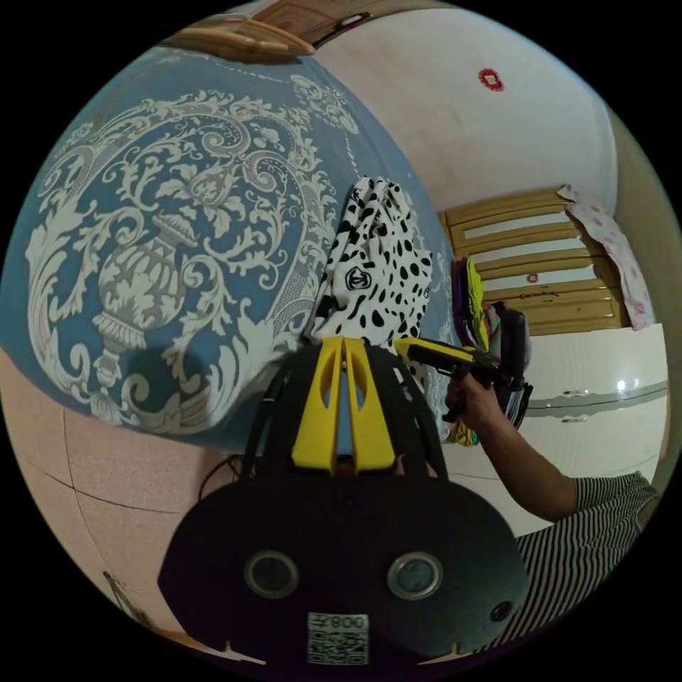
Identify whichever of point column 234, row 361 and point column 309, row 213 lies farther from the camera.
[A] point column 234, row 361 [B] point column 309, row 213
=> [B]
How far into the scene is point column 246, row 269, counting from the camera?
[A] 6.1 inches [B] 9.1 inches
=> [A]
Distance of point column 186, row 403 from camera < 8 inches?
[A] No [B] Yes
=> [B]
